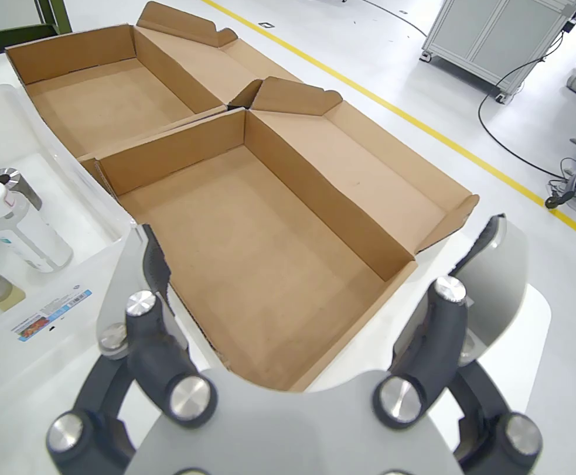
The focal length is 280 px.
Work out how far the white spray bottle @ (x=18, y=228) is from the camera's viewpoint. Around 26.1 cm.
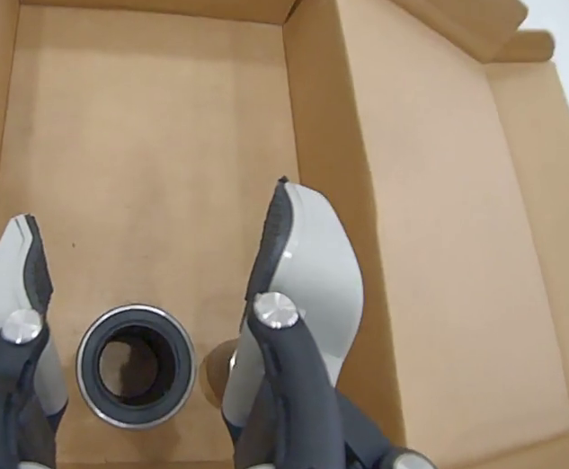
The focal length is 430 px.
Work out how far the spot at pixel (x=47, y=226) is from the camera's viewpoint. Around 23.8 cm.
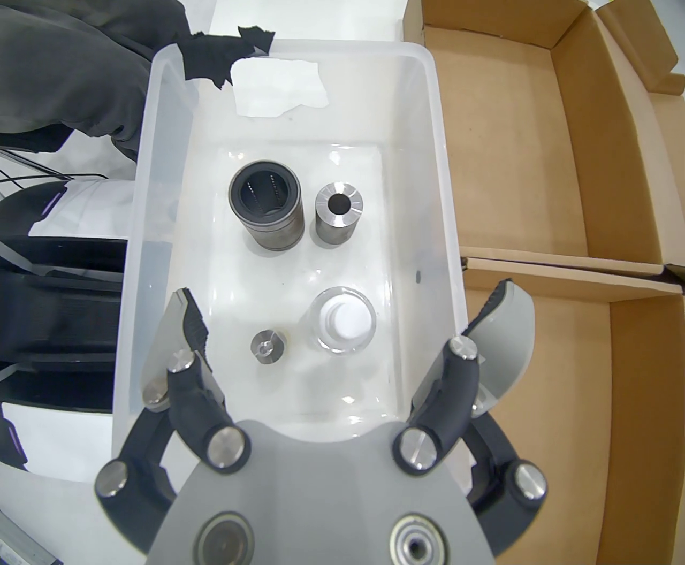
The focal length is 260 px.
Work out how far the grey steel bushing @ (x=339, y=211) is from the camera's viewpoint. Around 21.4 cm.
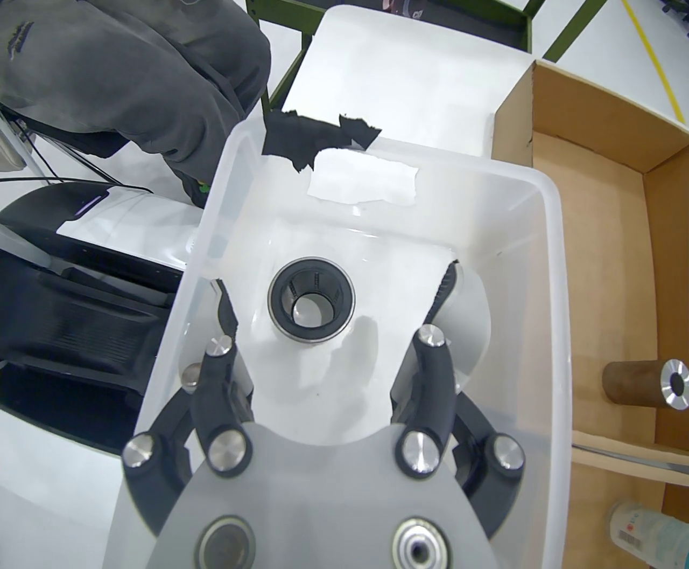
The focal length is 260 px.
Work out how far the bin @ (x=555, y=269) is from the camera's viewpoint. Around 13.4 cm.
